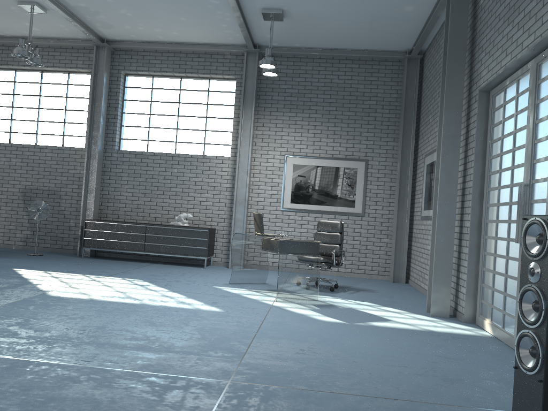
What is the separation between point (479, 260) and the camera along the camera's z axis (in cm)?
503

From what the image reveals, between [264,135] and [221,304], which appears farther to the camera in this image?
[264,135]

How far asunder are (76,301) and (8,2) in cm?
539

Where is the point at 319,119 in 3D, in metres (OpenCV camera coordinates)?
(0.82, -1.56, 8.56)

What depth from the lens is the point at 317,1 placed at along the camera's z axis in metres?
6.61

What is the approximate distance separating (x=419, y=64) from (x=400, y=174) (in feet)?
6.66

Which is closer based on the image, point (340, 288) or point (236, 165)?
point (340, 288)

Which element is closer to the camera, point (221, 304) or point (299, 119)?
point (221, 304)

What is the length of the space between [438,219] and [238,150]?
13.5 ft

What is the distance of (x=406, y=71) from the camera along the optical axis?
823 centimetres

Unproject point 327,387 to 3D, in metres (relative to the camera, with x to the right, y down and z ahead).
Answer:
(0.32, 1.07, 2.79)

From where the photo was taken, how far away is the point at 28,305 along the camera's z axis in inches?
171

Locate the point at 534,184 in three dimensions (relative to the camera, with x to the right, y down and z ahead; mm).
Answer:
(2123, -168, 3862)

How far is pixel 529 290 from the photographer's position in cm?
159

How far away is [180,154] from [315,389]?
668 cm

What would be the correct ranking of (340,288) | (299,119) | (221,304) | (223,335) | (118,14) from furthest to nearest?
(299,119), (118,14), (340,288), (221,304), (223,335)

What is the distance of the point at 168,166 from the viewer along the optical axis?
8.80m

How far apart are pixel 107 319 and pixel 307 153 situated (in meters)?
5.32

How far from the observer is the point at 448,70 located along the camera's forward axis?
5319 mm

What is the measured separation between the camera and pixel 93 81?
28.6 feet

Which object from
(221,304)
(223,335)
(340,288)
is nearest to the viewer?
(223,335)

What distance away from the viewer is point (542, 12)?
3.66m

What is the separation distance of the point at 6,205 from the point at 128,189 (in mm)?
2433
